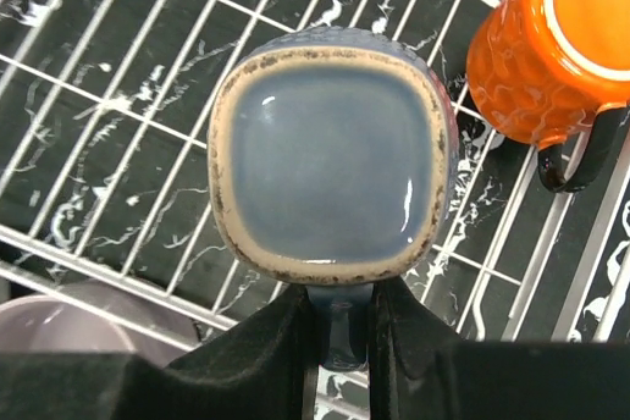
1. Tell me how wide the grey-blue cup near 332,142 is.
47 millimeters
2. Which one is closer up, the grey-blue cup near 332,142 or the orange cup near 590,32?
the grey-blue cup
